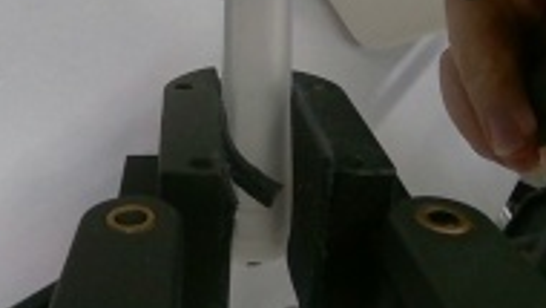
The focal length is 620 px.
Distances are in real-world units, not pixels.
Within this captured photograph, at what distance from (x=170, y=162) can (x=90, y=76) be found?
0.608ft

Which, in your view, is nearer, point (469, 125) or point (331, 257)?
point (331, 257)

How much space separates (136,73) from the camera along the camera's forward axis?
26.6 cm

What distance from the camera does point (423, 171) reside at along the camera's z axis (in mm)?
377

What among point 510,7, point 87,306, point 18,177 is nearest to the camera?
point 87,306

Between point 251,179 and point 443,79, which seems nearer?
point 251,179

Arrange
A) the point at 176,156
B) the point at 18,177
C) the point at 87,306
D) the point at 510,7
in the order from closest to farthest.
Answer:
the point at 87,306
the point at 176,156
the point at 510,7
the point at 18,177

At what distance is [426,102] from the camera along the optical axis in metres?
0.39

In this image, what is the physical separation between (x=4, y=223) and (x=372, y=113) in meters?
0.21

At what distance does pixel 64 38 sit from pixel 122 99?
35 mm

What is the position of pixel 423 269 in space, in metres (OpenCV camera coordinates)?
(0.015, 0.012, 0.067)

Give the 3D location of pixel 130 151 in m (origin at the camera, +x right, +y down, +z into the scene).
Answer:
(-0.061, -0.001, 0.259)

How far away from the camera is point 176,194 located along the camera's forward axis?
0.08m

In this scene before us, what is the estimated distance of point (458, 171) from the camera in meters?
0.40

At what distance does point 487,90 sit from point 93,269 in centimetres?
15.4

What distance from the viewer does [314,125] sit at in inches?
3.54

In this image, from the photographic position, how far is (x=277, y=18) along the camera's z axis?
0.331 ft

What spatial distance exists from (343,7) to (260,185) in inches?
10.27

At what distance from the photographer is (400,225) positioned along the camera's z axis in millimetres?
74

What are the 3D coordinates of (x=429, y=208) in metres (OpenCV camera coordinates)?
(0.018, 0.006, 0.078)

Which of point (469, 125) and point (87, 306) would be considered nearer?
point (87, 306)

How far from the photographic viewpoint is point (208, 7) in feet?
0.97
